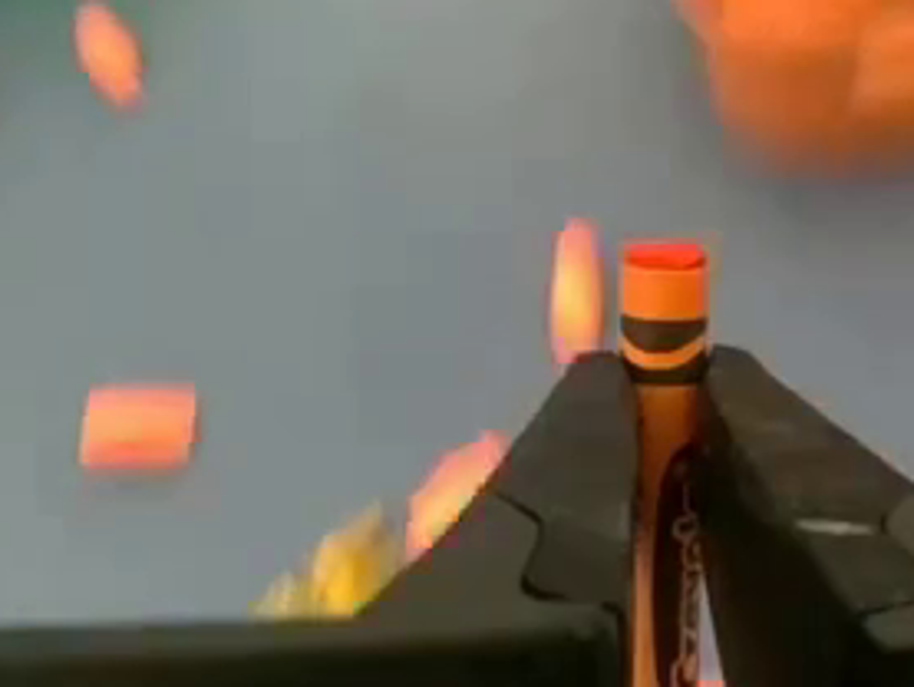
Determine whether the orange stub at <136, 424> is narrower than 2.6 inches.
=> Yes
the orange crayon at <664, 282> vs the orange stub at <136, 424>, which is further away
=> orange stub
